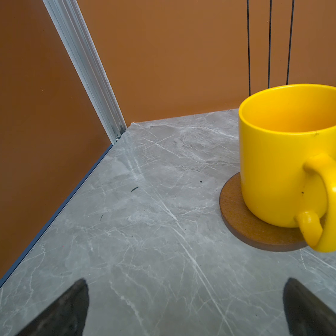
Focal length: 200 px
What lateral offset separates the brown disc coaster at (242, 218) from the gripper's fingertips? A rough figure will do.
Right: 6 cm
fingers -> the yellow cup at (288, 155): lateral, vertical, depth? A rough figure will do.
Right: 7 cm, up: 4 cm, forward: 6 cm
Along the gripper's pointing direction, would the brown disc coaster at (242, 218) lie beyond a 5.2 cm advance? Yes or no?
Yes
